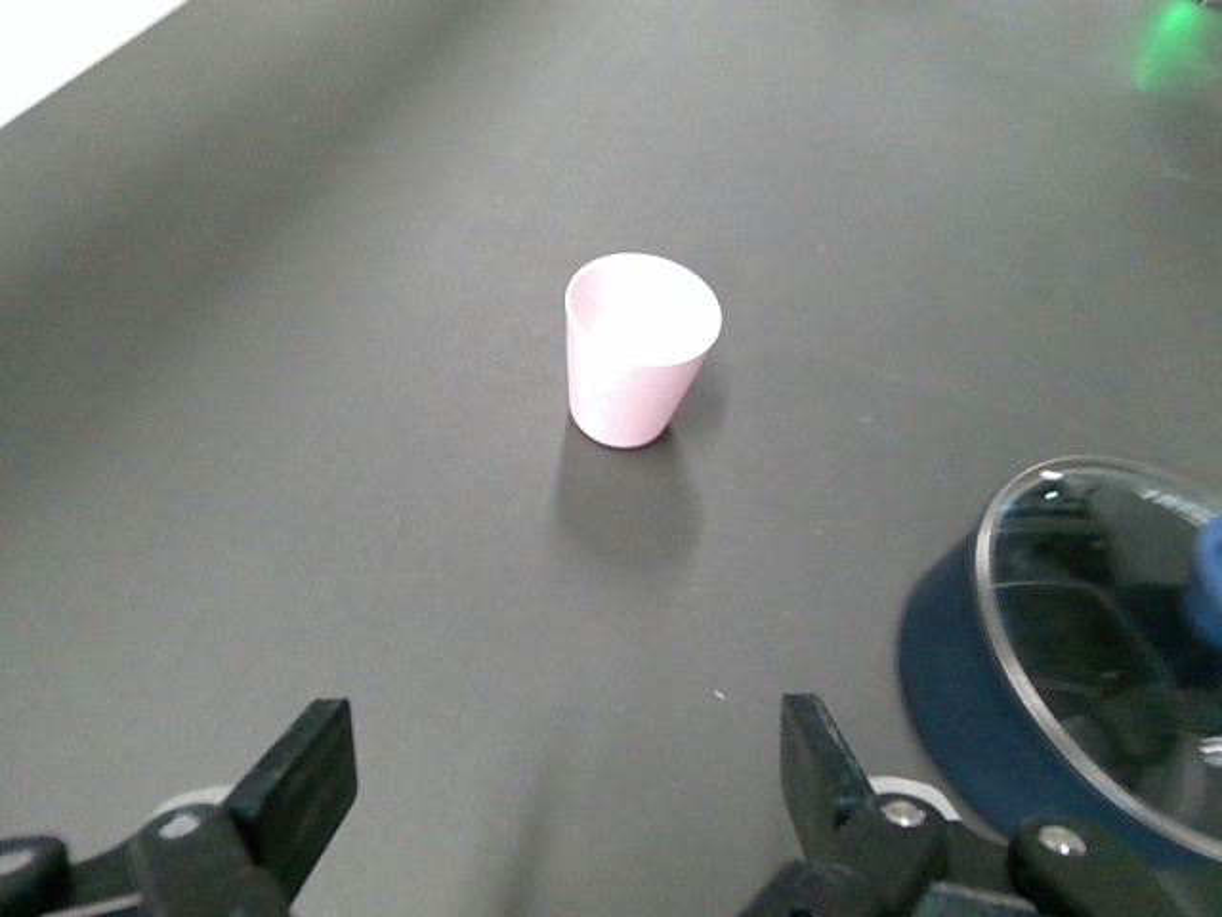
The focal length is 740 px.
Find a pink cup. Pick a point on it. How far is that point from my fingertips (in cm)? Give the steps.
Where the fingertips would meet: at (570, 746), depth ≈ 16.4 cm
Pink cup: at (642, 314), depth ≈ 39.1 cm
Forward = object depth - fingertip depth = 39.1 - 16.4 = 22.7 cm
Right of the fingertips ≈ 2.4 cm
Down from the fingertips ≈ -14.3 cm
Straight-line distance = √(forward² + right² + down²) = √(22.7² + 2.4² + (-14.3)²) = 26.9 cm
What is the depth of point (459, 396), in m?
0.41
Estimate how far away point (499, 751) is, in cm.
31.1
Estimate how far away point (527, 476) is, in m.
0.39
